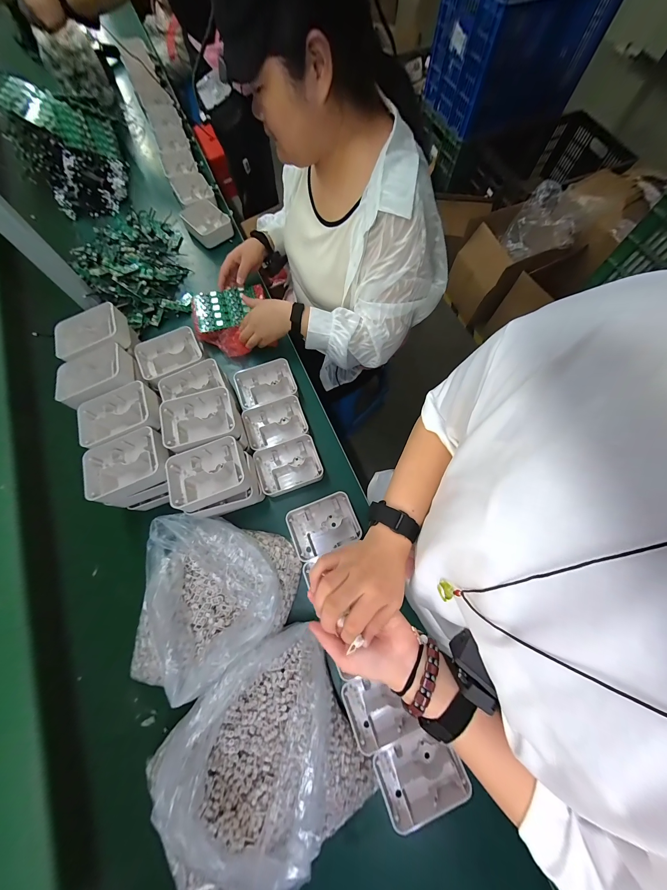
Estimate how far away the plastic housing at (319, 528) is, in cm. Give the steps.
Edges: (291, 541), (355, 514)
Actual size ≈ 13.9 cm
Size in the image = √((355 - 291)² + (541 - 514)²) = 69 px
Focal length ≈ 280 px
Distance = focal length × actual size / size in the image = 280 × 13.9 / 69 = 56.4 cm
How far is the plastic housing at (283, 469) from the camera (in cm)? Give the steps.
Edges: (258, 476), (318, 456)
Actual size ≈ 13.7 cm
Size in the image = √((318 - 258)² + (476 - 456)²) = 63 px
Distance = focal length × actual size / size in the image = 280 × 13.7 / 63 = 60.9 cm
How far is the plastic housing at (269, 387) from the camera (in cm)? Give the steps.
Edges: (236, 392), (293, 375)
Actual size ≈ 13.8 cm
Size in the image = √((293 - 236)² + (392 - 375)²) = 59 px
Distance = focal length × actual size / size in the image = 280 × 13.8 / 59 = 65.5 cm
